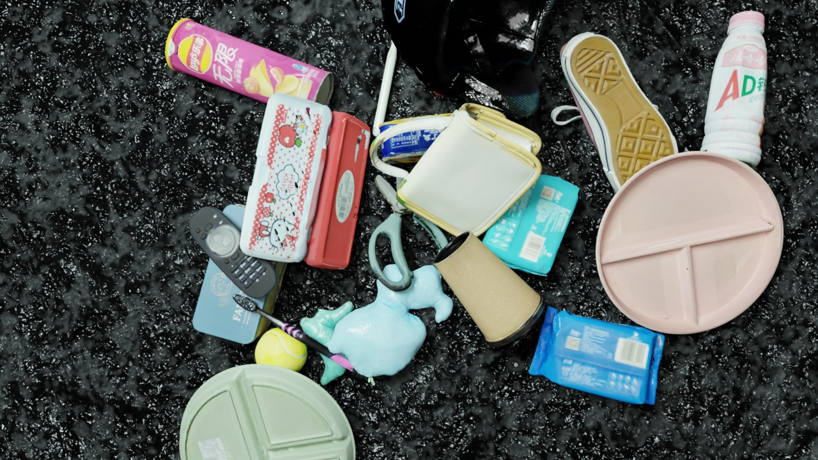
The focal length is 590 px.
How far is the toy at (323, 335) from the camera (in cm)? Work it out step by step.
Opposite edges: (324, 309), (324, 385)
Real size parallel to the image plane ≈ 10.1 cm
Size in the image = 385 - 309 = 76 px
Depth = focal length × real size / size in the image = 590 × 10.1 / 76 = 78.4 cm
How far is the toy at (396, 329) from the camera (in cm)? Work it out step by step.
Opposite edges: (440, 274), (352, 363)
Real size parallel to the image plane ≈ 16.2 cm
Size in the image = √((440 - 352)² + (363 - 274)²) = 125 px
Depth = focal length × real size / size in the image = 590 × 16.2 / 125 = 76.5 cm
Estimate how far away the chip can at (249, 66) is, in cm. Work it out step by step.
Opposite edges: (166, 38), (330, 99)
Real size parallel to the image plane ≈ 23.2 cm
Size in the image = √((330 - 166)² + (99 - 38)²) = 175 px
Depth = focal length × real size / size in the image = 590 × 23.2 / 175 = 78.2 cm
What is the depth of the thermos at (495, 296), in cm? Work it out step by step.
Opposite edges: (456, 236), (524, 334)
Real size parallel to the image plane ≈ 14.6 cm
Size in the image = √((524 - 456)² + (334 - 236)²) = 119 px
Depth = focal length × real size / size in the image = 590 × 14.6 / 119 = 72.4 cm
